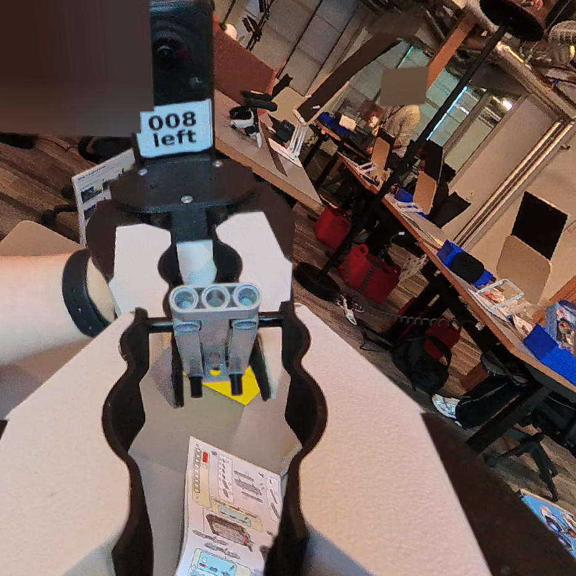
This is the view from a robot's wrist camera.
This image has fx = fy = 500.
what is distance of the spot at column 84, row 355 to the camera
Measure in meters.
About 0.10m from the camera.

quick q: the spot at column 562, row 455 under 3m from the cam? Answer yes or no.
no

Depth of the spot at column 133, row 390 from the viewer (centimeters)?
Close to 10cm.

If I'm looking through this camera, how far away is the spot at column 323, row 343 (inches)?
The camera is 5in from the spot at column 323, row 343.

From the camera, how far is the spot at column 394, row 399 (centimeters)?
About 10cm.

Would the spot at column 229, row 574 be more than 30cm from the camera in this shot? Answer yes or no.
yes

